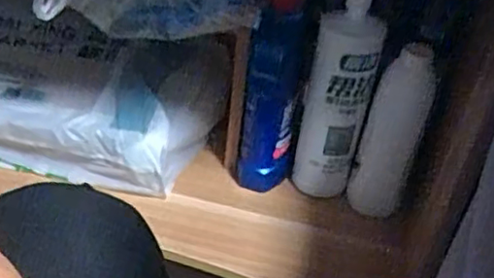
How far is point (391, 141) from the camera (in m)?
0.712
